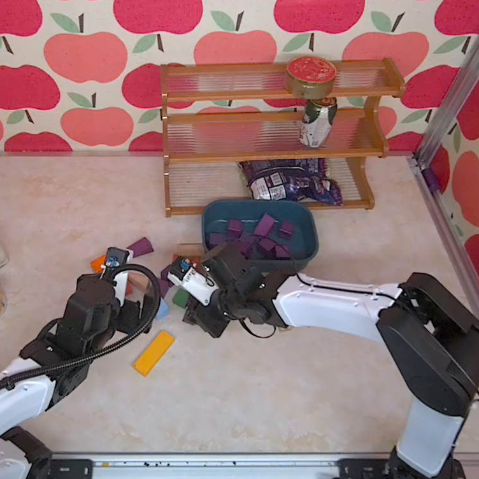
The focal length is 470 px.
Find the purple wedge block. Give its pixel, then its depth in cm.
(142, 247), 103.7 cm
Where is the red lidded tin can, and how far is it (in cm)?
(313, 77), 90.5 cm
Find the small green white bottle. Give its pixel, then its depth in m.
(318, 116), 0.962 m
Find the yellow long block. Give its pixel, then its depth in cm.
(160, 345), 90.1 cm
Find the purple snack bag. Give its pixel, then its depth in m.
(266, 179), 1.085 m
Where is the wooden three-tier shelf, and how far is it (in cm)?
(232, 133), 121.1 cm
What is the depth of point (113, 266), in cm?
72.5
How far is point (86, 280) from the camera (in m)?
0.681
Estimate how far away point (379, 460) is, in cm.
77.3
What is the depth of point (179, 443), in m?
0.798
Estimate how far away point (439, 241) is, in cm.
106.5
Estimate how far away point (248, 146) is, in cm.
124.7
